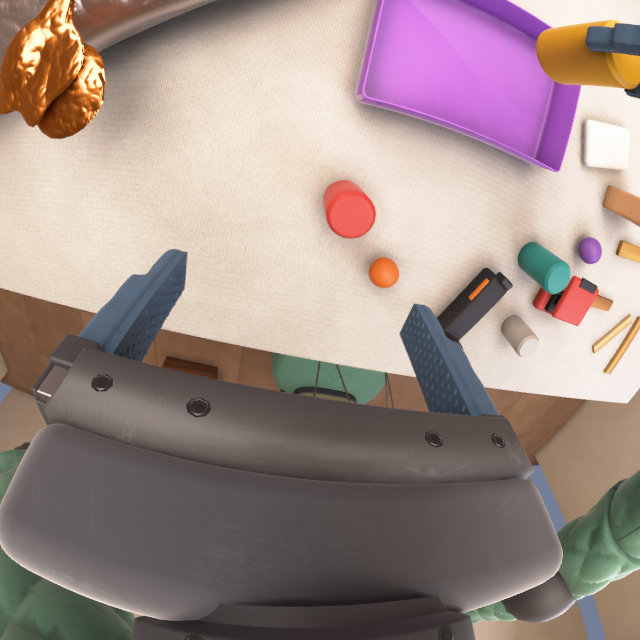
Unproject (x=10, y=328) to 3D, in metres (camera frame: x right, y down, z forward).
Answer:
(-1.955, 0.054, 1.372)

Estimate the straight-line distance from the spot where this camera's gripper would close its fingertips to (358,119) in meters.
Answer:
0.362

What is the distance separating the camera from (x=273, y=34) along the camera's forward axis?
12.26 inches

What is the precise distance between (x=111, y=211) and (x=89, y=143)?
0.124m

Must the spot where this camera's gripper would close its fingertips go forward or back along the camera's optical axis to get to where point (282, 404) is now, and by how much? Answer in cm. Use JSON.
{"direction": "back", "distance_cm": 8.8}

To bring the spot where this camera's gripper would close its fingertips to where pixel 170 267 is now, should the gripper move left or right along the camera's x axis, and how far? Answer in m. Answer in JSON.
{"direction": "left", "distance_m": 0.052}

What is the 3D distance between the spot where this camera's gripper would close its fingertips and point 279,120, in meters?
0.354

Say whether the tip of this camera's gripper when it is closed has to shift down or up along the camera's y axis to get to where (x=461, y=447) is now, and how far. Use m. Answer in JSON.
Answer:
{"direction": "down", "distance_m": 0.041}

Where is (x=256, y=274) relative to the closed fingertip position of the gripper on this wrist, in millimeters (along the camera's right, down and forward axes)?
(-95, -62, 365)

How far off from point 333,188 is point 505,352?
528mm

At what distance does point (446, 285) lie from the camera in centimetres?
54.3

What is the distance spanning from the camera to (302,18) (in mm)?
299

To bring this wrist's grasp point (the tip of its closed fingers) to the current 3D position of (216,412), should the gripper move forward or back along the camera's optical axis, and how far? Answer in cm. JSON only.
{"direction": "back", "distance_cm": 9.5}

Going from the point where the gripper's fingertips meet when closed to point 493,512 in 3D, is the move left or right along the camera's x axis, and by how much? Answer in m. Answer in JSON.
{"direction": "right", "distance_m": 0.044}

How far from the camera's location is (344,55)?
0.334 meters

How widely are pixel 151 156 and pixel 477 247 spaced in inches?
21.58

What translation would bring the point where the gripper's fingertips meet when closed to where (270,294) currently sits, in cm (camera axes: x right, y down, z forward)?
(-7.4, -3.1, 38.7)

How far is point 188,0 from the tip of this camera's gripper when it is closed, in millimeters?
357

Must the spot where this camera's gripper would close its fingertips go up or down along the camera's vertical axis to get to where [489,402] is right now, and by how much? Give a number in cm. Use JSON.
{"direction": "down", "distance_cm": 4.2}

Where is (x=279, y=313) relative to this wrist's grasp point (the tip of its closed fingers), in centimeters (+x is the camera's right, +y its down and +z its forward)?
(-6.2, 0.1, 40.9)
